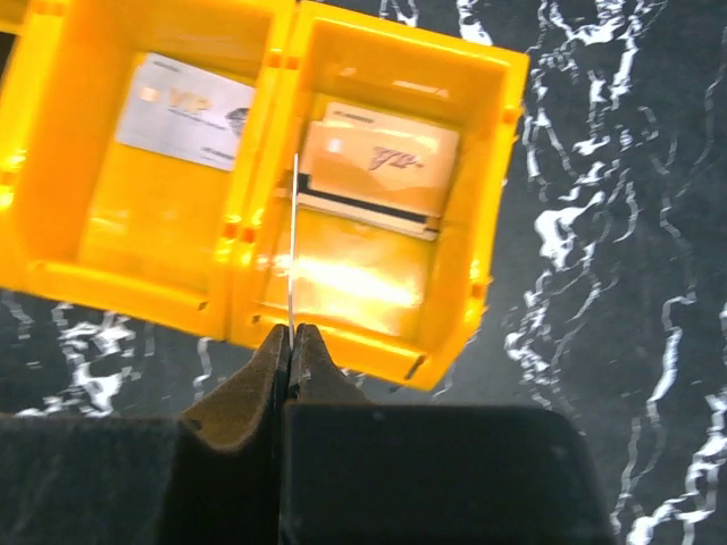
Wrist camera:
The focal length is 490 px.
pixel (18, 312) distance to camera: 29.1 cm
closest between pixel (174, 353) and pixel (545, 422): pixel (545, 422)
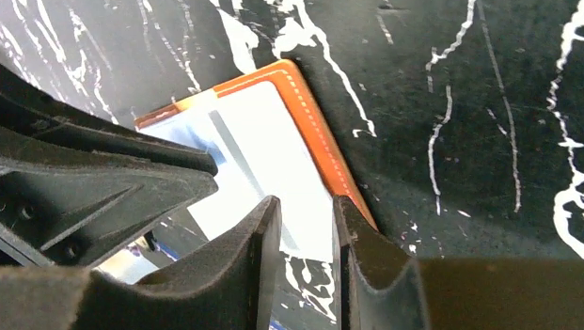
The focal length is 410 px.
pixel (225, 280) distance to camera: 7.3 cm
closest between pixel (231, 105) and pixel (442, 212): pixel (442, 212)
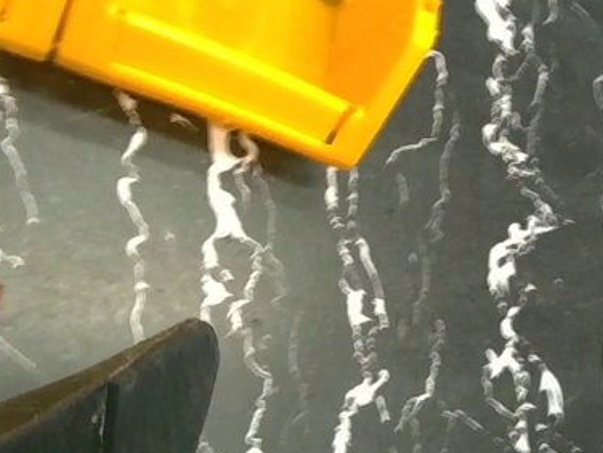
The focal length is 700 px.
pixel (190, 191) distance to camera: 30.3 cm
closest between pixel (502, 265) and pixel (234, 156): pixel (234, 156)
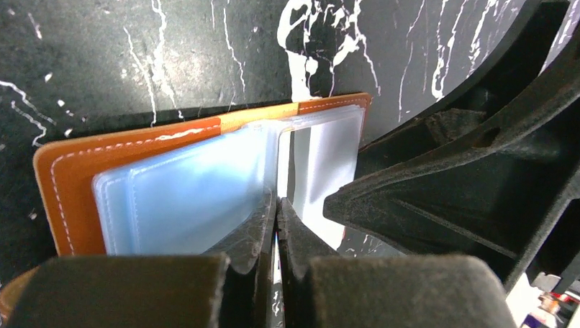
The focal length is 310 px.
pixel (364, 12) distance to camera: 15.3 cm
